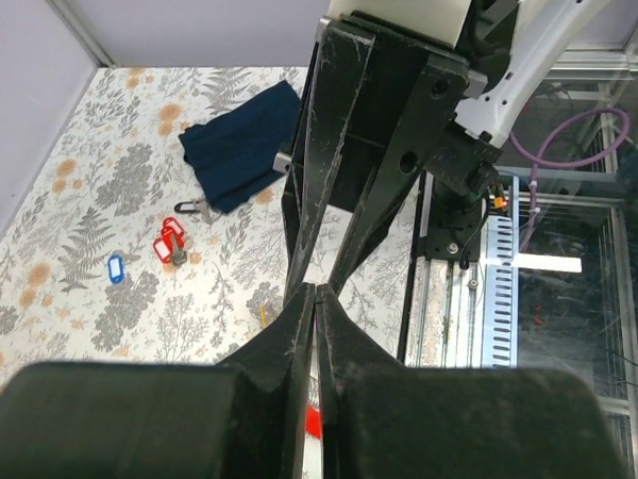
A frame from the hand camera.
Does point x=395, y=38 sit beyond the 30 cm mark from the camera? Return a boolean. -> False
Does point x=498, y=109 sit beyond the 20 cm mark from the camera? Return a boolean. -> True
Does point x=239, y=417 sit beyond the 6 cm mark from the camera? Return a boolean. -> False
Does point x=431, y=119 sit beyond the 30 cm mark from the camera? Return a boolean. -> False
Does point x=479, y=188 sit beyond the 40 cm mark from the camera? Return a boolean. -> True
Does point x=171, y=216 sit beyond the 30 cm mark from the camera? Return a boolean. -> True
